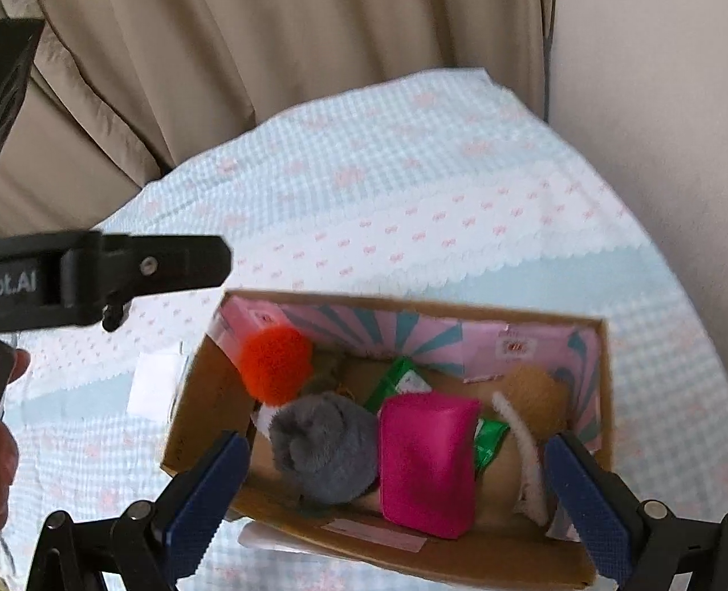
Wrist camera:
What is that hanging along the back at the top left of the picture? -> It is a beige-brown curtain hanging in folds.
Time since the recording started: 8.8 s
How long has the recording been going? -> 8.8 seconds
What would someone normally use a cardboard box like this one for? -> It is normally used for holding, storing or shipping things.
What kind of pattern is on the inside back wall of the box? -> Blue-green rays on pink
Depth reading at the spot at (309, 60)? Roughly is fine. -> 68cm
